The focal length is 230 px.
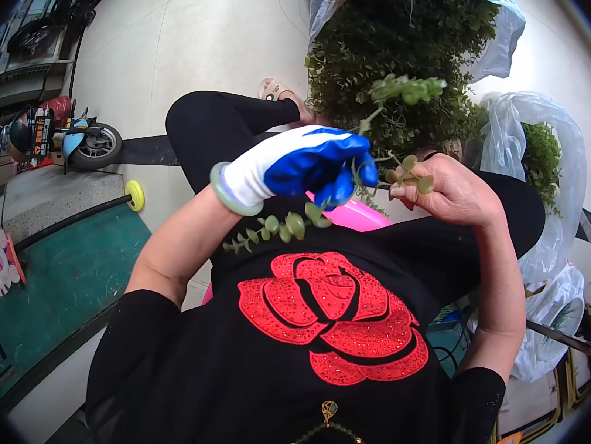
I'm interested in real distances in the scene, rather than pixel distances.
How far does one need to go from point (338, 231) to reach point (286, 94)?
0.482m

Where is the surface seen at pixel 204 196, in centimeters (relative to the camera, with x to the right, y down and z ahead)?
(-10.1, -2.8, 23.7)

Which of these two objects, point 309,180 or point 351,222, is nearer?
point 309,180

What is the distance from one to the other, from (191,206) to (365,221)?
34.1 cm

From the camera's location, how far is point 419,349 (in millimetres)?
165

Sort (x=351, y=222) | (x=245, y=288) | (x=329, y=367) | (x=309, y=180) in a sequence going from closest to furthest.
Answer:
1. (x=329, y=367)
2. (x=245, y=288)
3. (x=309, y=180)
4. (x=351, y=222)

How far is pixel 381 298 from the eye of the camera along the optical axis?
223mm

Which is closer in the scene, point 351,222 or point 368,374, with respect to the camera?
point 368,374

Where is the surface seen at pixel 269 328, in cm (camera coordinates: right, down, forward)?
(-2.1, 8.7, 17.0)

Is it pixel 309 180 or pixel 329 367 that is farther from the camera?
pixel 309 180

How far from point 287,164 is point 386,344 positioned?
0.189 meters

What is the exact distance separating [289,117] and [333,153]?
1.381ft

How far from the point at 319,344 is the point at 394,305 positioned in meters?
0.103

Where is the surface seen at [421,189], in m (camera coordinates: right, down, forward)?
(0.118, -0.030, 0.187)

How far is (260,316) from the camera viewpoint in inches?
6.89

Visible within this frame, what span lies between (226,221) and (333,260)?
0.136 m

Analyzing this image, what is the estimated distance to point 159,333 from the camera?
140.2 centimetres

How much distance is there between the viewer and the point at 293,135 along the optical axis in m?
0.205

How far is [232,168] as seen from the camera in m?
0.226

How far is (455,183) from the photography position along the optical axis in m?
0.171

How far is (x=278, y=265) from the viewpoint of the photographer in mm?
274

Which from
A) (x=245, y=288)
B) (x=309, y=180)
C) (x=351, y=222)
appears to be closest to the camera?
(x=245, y=288)

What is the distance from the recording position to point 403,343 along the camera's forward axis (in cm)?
17.2
